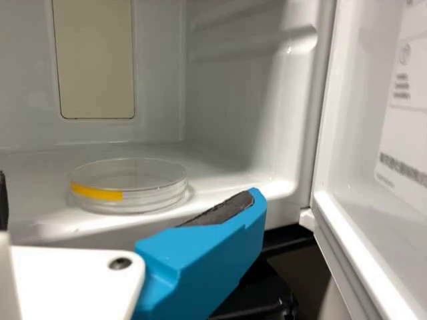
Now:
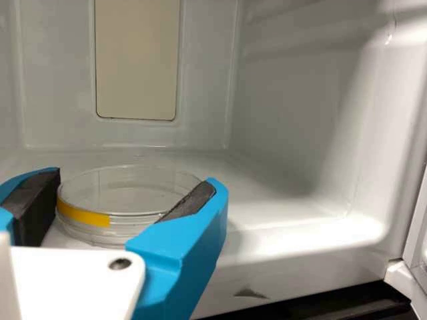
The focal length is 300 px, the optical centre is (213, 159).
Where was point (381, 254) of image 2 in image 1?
[294, 204]
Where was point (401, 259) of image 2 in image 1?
[309, 206]
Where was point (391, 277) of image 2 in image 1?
[303, 220]
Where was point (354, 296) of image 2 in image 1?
[278, 235]
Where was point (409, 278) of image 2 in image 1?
[314, 217]
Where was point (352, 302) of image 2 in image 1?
[277, 239]
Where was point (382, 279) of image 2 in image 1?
[297, 222]
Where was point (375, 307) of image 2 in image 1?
[293, 242]
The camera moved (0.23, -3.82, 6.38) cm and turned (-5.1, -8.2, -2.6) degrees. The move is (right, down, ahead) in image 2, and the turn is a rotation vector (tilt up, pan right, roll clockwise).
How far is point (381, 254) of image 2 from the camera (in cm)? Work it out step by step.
In image 1: (294, 204)
Lens distortion: small
Corrected for the turn = (294, 204) rotated by (5.1, 8.2, 2.6) degrees = (340, 183)
Parallax in y = 183 - 254 = -71 px
Pixels from centre = 183 - 159 = 24 px
Depth = (focal length × move down - pixels from centre × move ahead) / parallax = (300 × (-3.82) - 24 × 6.38) / (-71) = (-1146 - 153.12) / (-71) = -1299.12 / (-71) = 18.3 cm
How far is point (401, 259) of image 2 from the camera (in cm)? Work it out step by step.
In image 1: (309, 206)
Lens distortion: small
Corrected for the turn = (309, 206) rotated by (5.1, 8.2, 2.6) degrees = (356, 186)
Parallax in y = 186 - 259 = -73 px
Pixels from centre = 186 - 159 = 27 px
Depth = (focal length × move down - pixels from centre × move ahead) / parallax = (300 × (-3.82) - 27 × 6.38) / (-73) = (-1146 - 172.26) / (-73) = -1318.26 / (-73) = 18.1 cm
